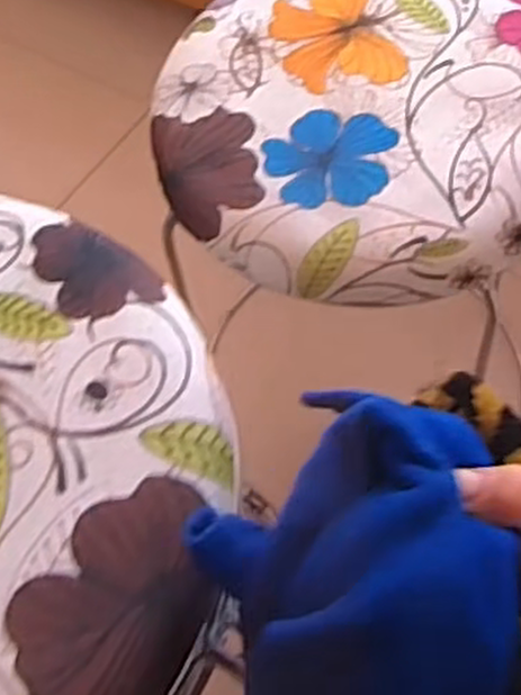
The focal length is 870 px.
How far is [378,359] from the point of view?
1.044m

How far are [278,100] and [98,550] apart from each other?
31.4 cm

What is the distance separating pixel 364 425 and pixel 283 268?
0.212 m

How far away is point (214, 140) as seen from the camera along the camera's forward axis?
52.4cm

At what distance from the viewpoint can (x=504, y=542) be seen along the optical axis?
27.5 cm

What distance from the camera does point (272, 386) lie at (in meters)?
1.057

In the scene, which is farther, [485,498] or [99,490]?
[99,490]

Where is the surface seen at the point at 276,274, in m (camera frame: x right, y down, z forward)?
(0.009, -0.043, 0.502)

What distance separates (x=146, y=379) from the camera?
0.361 m

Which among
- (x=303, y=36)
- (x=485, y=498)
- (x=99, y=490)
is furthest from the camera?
(x=303, y=36)

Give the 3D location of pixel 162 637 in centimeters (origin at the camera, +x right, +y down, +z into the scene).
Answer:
(-3.6, 10.5, 32.9)

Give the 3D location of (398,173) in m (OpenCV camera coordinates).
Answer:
(0.082, -0.103, 0.501)

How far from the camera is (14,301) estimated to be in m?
0.380

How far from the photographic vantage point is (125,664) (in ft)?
1.039

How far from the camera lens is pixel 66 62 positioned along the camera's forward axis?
3.694 feet

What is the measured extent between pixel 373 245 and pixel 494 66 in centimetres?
15.2

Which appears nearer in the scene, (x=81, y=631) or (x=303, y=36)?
(x=81, y=631)

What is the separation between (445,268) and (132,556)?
0.251 metres

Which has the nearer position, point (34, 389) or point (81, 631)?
point (81, 631)

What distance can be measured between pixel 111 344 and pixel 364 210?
19.2 cm

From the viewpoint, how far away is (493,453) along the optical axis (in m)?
0.322

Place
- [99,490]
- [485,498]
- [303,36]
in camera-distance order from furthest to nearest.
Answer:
[303,36] → [99,490] → [485,498]

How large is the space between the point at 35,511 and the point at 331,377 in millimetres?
738
